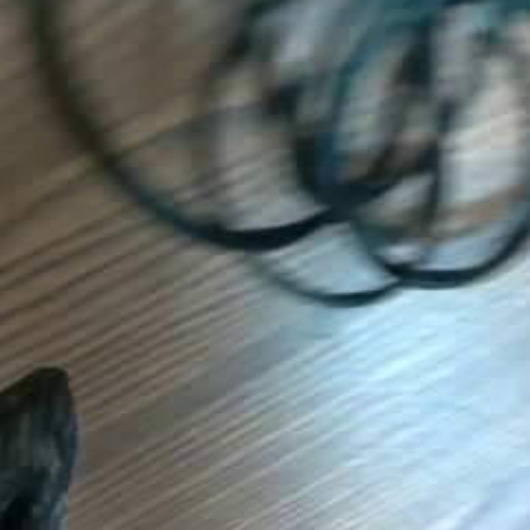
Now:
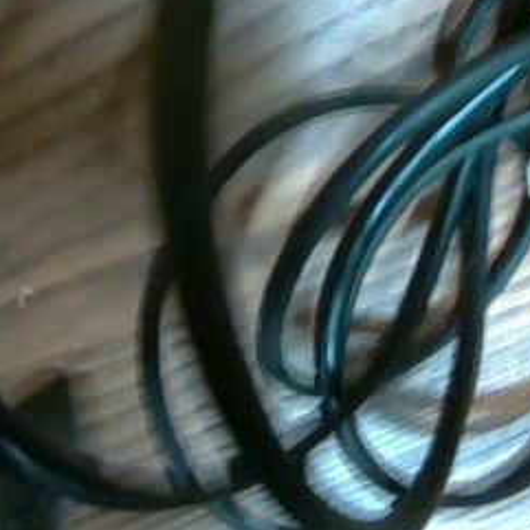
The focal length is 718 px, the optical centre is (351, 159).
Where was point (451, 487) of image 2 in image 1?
[446, 286]
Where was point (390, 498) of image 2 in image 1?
[398, 298]
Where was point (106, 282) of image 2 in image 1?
[165, 146]
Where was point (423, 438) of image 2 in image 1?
[418, 249]
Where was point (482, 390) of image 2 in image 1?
[460, 208]
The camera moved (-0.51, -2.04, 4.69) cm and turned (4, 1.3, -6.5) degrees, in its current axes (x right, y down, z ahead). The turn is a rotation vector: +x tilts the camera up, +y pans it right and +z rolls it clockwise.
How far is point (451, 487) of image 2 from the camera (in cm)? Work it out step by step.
Match in image 1: (446, 286)
Lens distortion: small
Corrected for the turn = (446, 286) rotated by (-4, -1.3, 6.5) degrees = (413, 347)
Shift in y = 347 − 487 = -140 px
Pixels from centre = 347 − 159 = 188 px
Depth = (focal length × move down − pixels from centre × move ahead) ÷ shift = (718 × (-2.04) − 188 × 4.69) ÷ (-140) = (-1464.72 − 881.72) ÷ (-140) = -2346.44 ÷ (-140) = 16.8 cm
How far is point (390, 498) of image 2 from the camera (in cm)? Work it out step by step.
Match in image 1: (398, 298)
Lens distortion: small
Corrected for the turn = (398, 298) rotated by (-4, -1.3, 6.5) degrees = (363, 354)
Shift in y = 354 − 498 = -144 px
Pixels from centre = 354 − 159 = 195 px
Depth = (focal length × move down − pixels from centre × move ahead) ÷ shift = (718 × (-2.04) − 195 × 4.69) ÷ (-144) = (-1464.72 − 914.55) ÷ (-144) = -2379.27 ÷ (-144) = 16.5 cm
